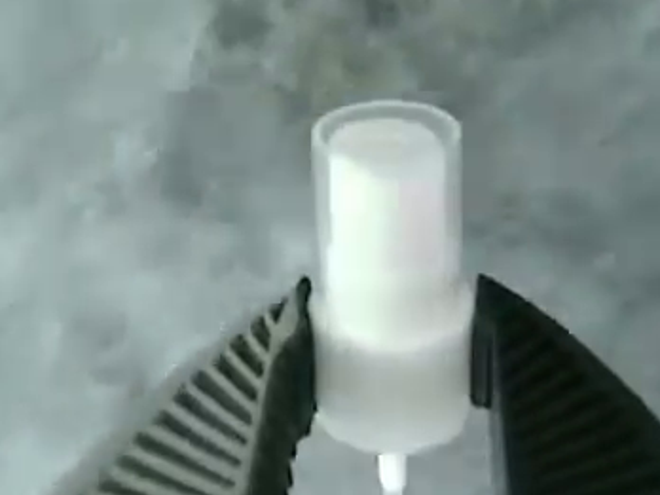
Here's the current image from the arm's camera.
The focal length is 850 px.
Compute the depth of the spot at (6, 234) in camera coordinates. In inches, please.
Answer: Somewhere near 6.2 inches.
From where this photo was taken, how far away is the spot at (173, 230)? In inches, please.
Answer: I'd estimate 6.0 inches.
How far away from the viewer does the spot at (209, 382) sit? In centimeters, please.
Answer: Depth: 11.0 centimeters.
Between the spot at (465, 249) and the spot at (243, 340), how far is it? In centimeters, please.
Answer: ~4.6 centimeters
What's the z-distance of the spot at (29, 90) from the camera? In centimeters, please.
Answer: 14.8 centimeters, roughly.
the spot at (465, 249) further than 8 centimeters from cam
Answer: Yes.
